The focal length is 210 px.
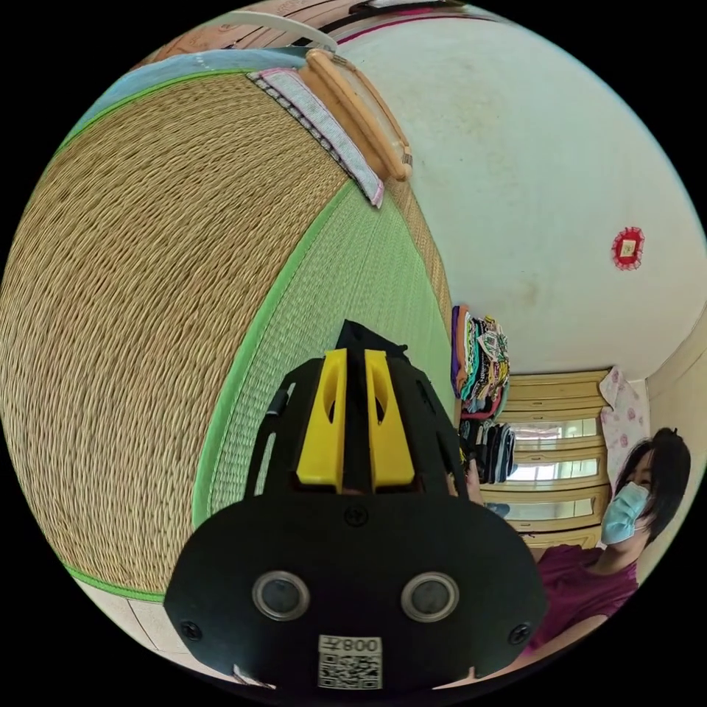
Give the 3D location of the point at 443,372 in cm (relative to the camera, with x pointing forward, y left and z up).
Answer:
(113.9, -49.9, -7.1)

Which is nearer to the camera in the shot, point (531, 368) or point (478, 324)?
point (478, 324)

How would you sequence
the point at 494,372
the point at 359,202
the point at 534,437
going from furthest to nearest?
the point at 534,437 > the point at 494,372 > the point at 359,202

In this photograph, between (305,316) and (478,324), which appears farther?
(478,324)

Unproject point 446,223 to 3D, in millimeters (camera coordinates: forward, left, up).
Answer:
(958, -505, 771)

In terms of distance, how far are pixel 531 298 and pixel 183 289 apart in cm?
189.1

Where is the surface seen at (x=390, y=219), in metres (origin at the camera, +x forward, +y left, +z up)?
(0.570, -0.106, 0.447)

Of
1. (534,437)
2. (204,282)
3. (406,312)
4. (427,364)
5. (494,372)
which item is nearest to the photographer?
(204,282)

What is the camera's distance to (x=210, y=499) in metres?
0.15

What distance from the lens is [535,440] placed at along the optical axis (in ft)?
6.15

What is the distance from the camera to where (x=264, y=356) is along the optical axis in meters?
0.22

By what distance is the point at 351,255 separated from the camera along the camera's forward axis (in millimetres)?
383

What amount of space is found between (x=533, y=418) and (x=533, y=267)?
6.421 feet

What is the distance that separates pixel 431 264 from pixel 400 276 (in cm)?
49.3

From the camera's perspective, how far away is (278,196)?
234mm

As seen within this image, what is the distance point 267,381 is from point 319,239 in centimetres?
23.9

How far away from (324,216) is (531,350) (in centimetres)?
249.9

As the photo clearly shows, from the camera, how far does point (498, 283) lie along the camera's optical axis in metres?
1.22

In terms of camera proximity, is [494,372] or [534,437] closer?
[494,372]

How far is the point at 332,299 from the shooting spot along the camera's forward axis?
33.2 cm

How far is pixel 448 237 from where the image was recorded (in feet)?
3.40

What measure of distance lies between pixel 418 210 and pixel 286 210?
3.074 ft

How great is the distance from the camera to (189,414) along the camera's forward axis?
0.15 m
